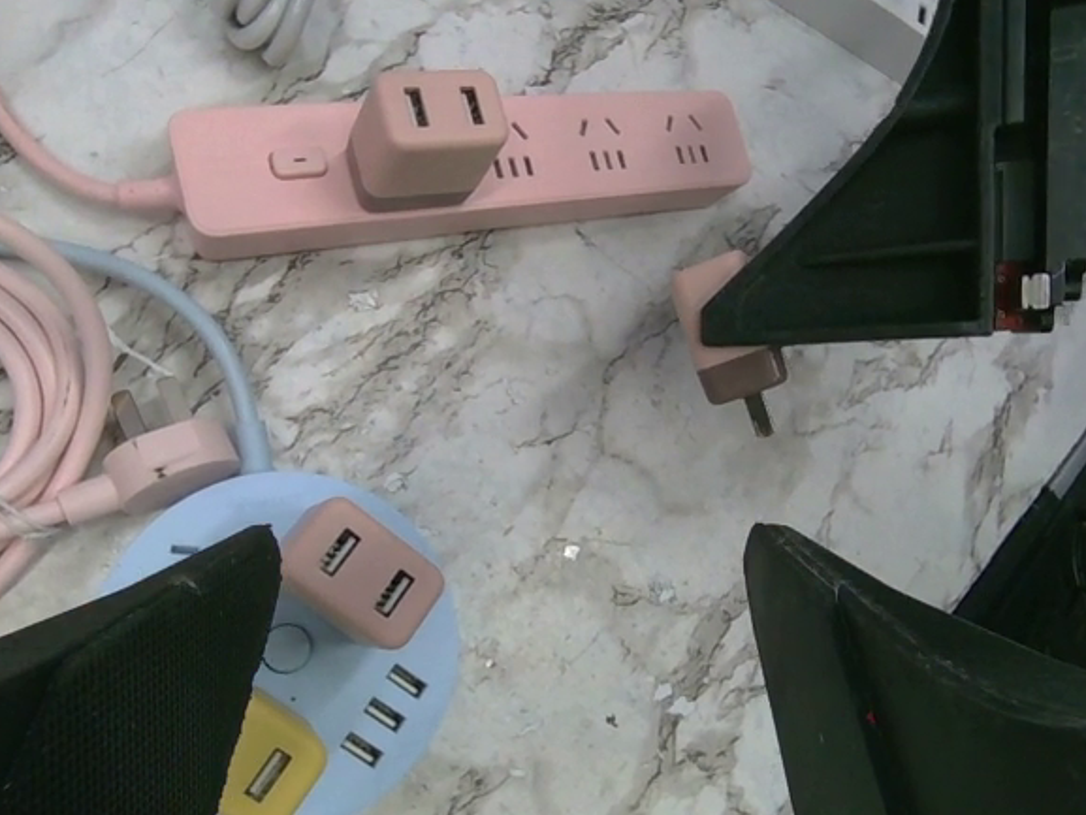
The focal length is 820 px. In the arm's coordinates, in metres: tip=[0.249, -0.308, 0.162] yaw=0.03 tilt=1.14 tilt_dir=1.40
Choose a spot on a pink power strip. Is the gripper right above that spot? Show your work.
Pink power strip: pixel (618, 153)
Spot straight below the gripper: (408, 568)
Error right in the picture: about 0.090 m
Error up in the picture: about 0.167 m
Picture right, in the arm's axes = (cos(yaw), sin(yaw)) = (cos(0.03), sin(0.03)) = (1.000, 0.030)
Picture up, in the arm's axes = (-sin(yaw), cos(yaw)) = (-0.030, 1.000)
Move = error right * picture right + error up * picture up = 0.090 * (1.000, 0.030) + 0.167 * (-0.030, 1.000) = (0.085, 0.170) m
Goal = tip + move = (0.249, -0.308) + (0.085, 0.170) = (0.334, -0.138) m
Length of the move = sqrt(0.085^2 + 0.170^2) = 0.190 m
Lined up (within 0.02 m)? 0.190 >= 0.02, so no
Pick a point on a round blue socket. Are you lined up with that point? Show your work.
Round blue socket: pixel (330, 676)
Spot straight below the gripper: (408, 568)
Error right in the picture: about -0.012 m
Error up in the picture: about -0.031 m
Picture right, in the arm's axes = (cos(yaw), sin(yaw)) = (cos(0.03), sin(0.03)) = (1.000, 0.030)
Picture up, in the arm's axes = (-sin(yaw), cos(yaw)) = (-0.030, 1.000)
Move = error right * picture right + error up * picture up = -0.012 * (1.000, 0.030) + (-0.031) * (-0.030, 1.000) = (-0.011, -0.031) m
Goal = tip + move = (0.249, -0.308) + (-0.011, -0.031) = (0.238, -0.339) m
Length of the move = sqrt((-0.011)^2 + (-0.031)^2) = 0.033 m
Lined up (within 0.02 m)? 0.033 >= 0.02, so no
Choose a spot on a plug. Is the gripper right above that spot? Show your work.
Plug: pixel (358, 573)
Spot straight below the gripper: (408, 568)
Error right in the picture: about -0.013 m
Error up in the picture: about -0.002 m
Picture right, in the arm's axes = (cos(yaw), sin(yaw)) = (cos(0.03), sin(0.03)) = (1.000, 0.030)
Picture up, in the arm's axes = (-sin(yaw), cos(yaw)) = (-0.030, 1.000)
Move = error right * picture right + error up * picture up = -0.013 * (1.000, 0.030) + (-0.002) * (-0.030, 1.000) = (-0.013, -0.002) m
Goal = tip + move = (0.249, -0.308) + (-0.013, -0.002) = (0.236, -0.310) m
Length of the move = sqrt((-0.013)^2 + (-0.002)^2) = 0.013 m
Lined up (within 0.02 m)? 0.013 < 0.02, so yes
